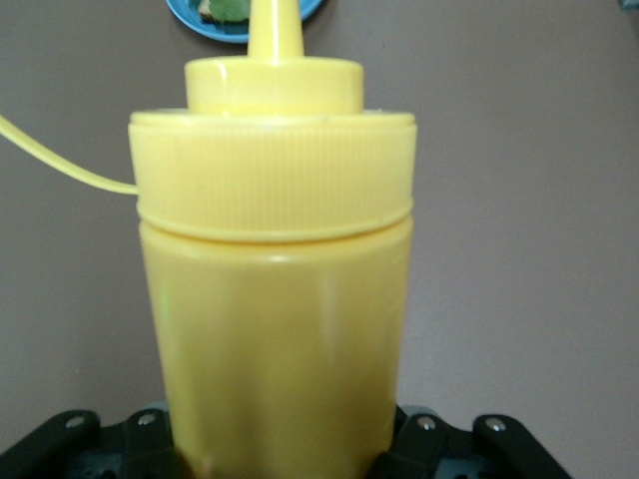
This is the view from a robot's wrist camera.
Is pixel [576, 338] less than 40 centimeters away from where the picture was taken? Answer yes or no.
yes
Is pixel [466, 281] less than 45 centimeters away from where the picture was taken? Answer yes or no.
yes
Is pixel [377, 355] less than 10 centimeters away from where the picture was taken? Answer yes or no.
yes
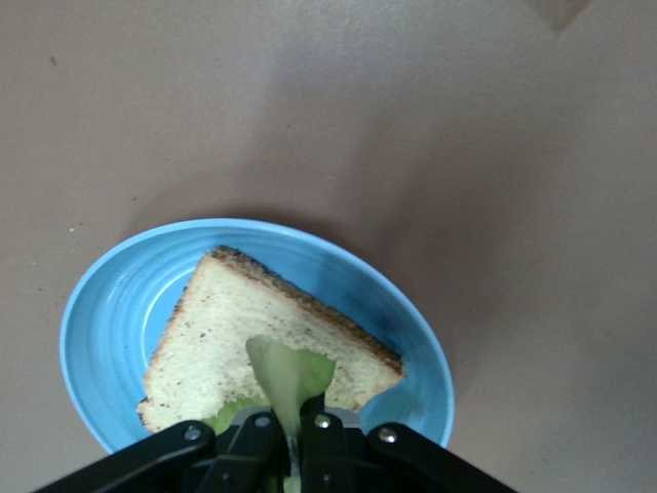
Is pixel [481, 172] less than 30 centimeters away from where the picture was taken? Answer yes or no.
yes
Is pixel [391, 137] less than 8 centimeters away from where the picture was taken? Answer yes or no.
no
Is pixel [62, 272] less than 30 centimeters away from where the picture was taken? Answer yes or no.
yes
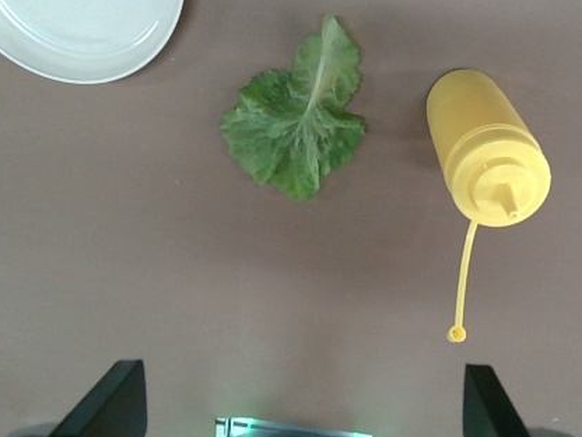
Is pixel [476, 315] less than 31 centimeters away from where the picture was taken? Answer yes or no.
no
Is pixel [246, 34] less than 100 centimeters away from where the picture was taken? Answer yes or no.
yes
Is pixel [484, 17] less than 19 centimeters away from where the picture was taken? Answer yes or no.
no
